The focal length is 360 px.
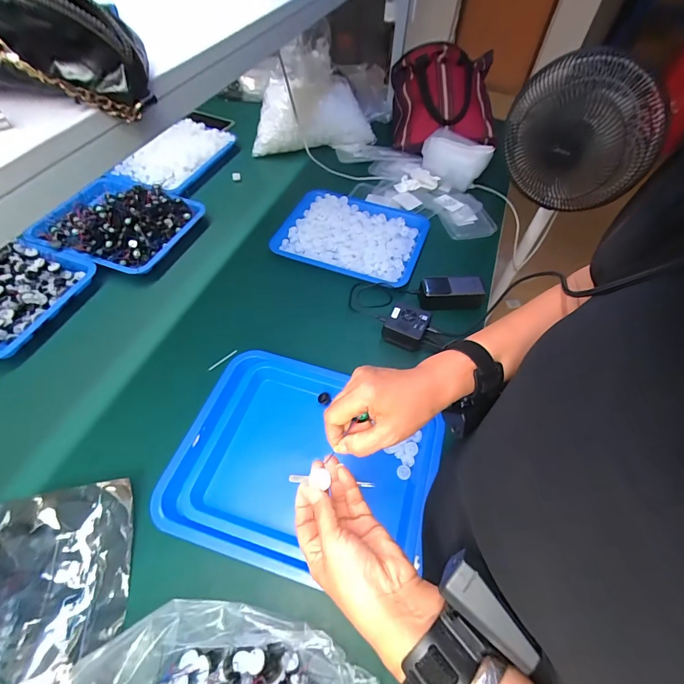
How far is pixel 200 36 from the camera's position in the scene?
0.765 m

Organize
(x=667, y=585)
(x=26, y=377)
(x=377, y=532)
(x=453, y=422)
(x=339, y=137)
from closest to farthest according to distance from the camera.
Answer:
(x=667, y=585) → (x=377, y=532) → (x=453, y=422) → (x=26, y=377) → (x=339, y=137)

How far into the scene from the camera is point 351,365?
73.3 cm

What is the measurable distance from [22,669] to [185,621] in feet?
0.569

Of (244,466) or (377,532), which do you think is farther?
(244,466)

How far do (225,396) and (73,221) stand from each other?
551 mm

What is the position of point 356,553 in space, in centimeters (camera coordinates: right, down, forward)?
(1.3, 16.6, 28.7)

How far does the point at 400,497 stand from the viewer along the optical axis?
0.544 metres

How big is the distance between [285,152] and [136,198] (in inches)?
16.86

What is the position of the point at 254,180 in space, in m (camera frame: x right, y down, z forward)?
(-0.233, -0.436, 0.962)

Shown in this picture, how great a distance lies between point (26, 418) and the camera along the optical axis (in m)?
0.697

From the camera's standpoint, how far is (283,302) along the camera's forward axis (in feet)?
2.573

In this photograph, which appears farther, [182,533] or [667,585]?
[182,533]

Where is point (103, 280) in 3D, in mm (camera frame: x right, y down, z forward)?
(-492, -129, 761)

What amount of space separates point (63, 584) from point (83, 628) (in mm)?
59

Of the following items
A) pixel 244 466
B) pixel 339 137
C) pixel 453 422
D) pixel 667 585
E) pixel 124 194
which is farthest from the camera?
pixel 339 137

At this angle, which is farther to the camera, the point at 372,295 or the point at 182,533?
the point at 372,295

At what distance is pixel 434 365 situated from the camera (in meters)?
0.366

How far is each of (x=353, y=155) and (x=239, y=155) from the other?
0.314 metres

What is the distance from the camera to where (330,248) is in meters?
0.820

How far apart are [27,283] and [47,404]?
240mm

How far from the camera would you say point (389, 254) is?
2.686ft

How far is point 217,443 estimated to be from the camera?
591 millimetres
